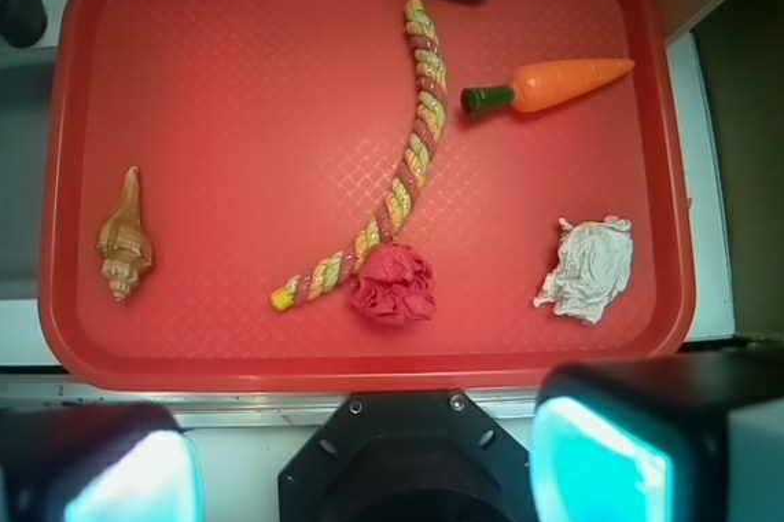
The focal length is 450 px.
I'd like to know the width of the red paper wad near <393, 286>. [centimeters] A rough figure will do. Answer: about 5 centimeters
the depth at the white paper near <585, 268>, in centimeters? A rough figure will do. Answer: about 27 centimeters
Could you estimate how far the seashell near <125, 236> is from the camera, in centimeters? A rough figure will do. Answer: about 27 centimeters
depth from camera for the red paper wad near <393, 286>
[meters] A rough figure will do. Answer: about 0.26 meters
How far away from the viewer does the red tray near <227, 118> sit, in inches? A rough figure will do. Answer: about 12 inches
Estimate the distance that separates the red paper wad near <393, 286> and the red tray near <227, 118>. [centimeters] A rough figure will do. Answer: about 16 centimeters
